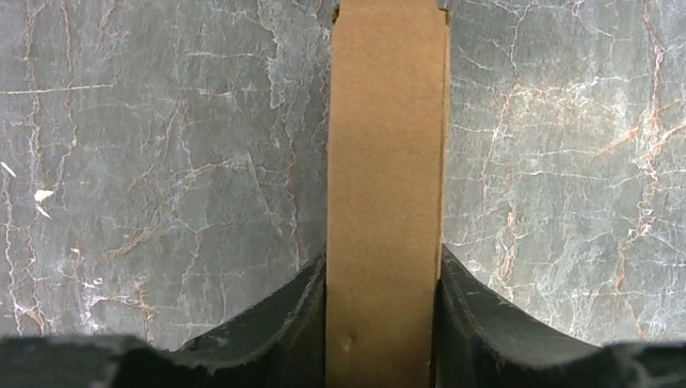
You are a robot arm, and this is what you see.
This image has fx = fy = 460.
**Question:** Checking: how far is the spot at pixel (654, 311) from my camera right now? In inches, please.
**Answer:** 6.9 in.

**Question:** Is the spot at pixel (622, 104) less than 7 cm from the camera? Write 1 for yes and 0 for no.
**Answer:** 0

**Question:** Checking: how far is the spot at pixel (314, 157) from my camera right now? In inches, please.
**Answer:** 7.4 in.

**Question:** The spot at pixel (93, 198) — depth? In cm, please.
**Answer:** 20.1 cm.

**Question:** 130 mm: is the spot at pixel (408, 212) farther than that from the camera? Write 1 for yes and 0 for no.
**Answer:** 0

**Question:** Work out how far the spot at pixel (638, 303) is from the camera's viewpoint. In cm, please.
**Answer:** 17.7 cm.

